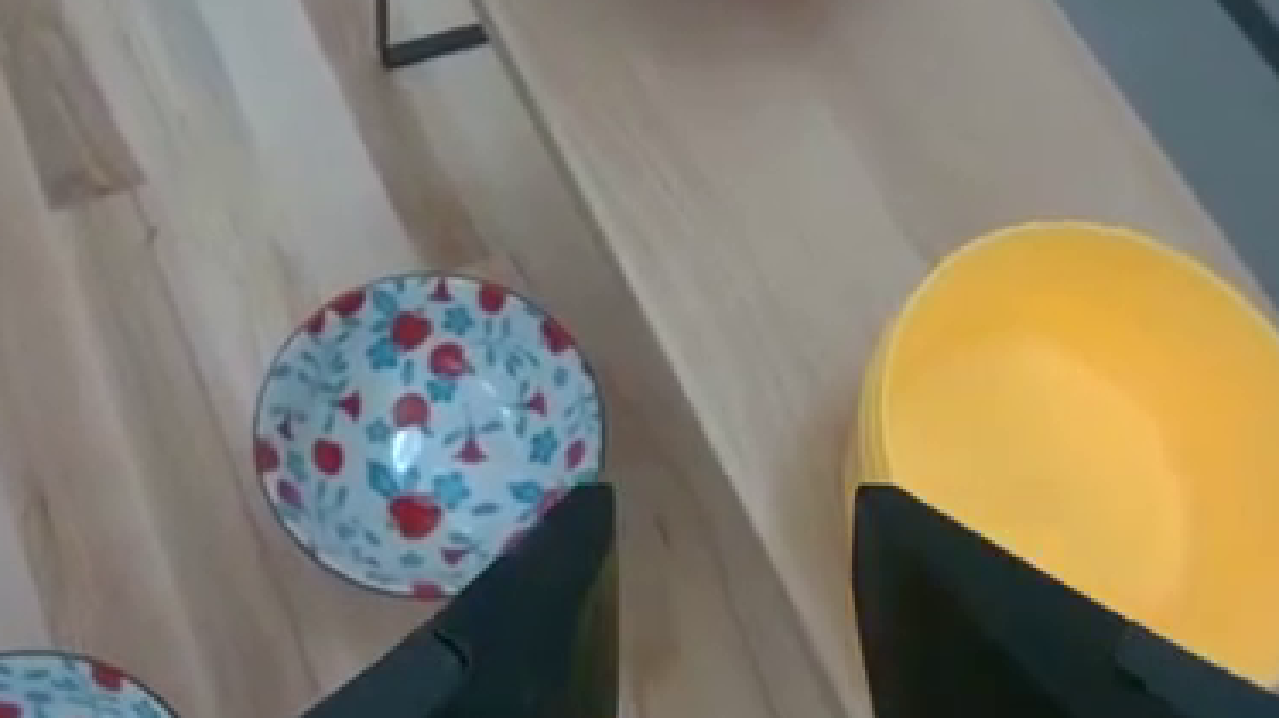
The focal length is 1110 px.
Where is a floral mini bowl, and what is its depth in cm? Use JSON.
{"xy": [432, 405], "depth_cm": 43.7}
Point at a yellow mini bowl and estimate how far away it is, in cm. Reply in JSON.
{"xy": [1092, 405], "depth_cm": 30.9}
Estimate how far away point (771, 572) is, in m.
0.30
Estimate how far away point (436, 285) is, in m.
0.41
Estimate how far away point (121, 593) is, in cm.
40.0
